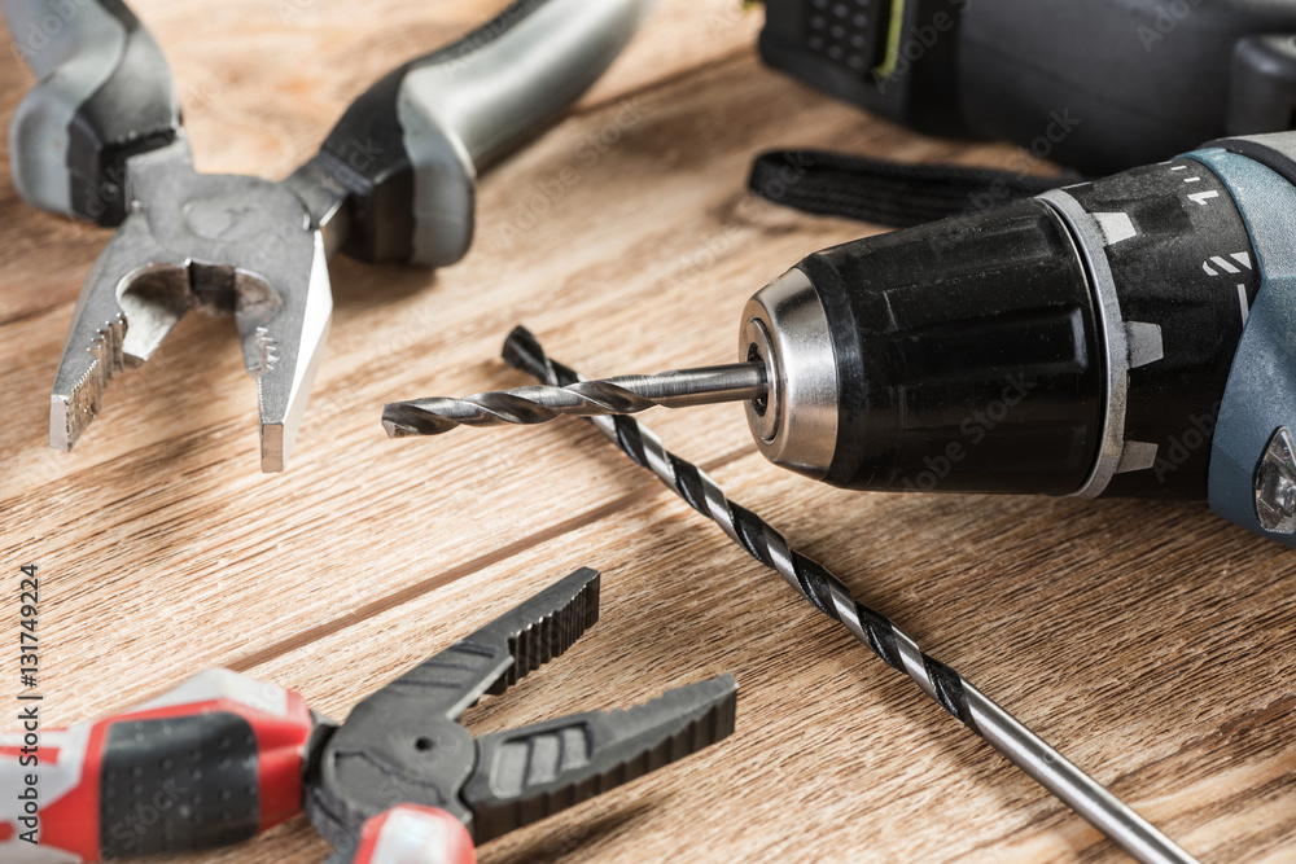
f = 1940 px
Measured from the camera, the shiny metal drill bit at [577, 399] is 31.9 cm away.
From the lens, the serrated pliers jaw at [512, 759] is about 28.1 cm away.
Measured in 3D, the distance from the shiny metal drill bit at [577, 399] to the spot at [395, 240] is 8.3 cm.
